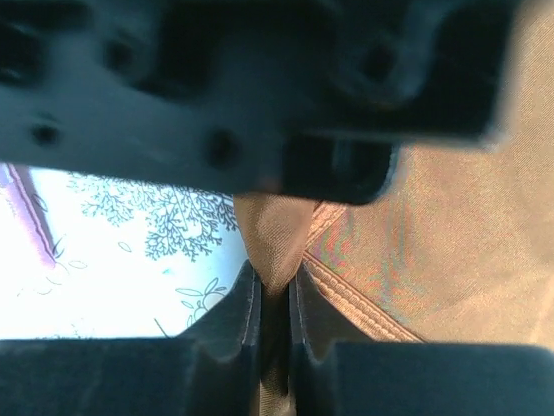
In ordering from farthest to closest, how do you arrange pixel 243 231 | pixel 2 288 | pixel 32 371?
pixel 2 288 > pixel 243 231 > pixel 32 371

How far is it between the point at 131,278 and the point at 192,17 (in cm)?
13.3

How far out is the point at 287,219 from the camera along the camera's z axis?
0.12 meters

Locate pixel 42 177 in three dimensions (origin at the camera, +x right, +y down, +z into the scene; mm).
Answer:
(-83, -11, 139)

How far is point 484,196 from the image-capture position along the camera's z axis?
0.15 meters

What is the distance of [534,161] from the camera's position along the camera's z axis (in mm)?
150

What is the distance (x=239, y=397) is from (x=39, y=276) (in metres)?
0.13

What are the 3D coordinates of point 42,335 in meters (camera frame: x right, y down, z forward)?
(-0.094, 0.051, 0.155)

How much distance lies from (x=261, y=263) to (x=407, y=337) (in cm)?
8.0

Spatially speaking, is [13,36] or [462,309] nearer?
[13,36]

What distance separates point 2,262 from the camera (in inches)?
5.73

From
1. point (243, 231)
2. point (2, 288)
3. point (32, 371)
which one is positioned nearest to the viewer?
point (32, 371)

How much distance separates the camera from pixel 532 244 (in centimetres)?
15.8

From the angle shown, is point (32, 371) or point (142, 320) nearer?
point (32, 371)

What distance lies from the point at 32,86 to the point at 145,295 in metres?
0.12

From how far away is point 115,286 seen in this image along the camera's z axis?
0.496ft

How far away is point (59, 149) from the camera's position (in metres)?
0.04

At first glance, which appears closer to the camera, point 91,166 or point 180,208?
point 91,166

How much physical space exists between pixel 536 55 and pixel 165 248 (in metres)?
0.15

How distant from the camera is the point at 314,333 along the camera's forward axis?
79 millimetres

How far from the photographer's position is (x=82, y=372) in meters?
0.03

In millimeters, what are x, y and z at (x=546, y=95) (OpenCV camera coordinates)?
(99, -41, 143)

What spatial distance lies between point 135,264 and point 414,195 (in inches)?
4.31
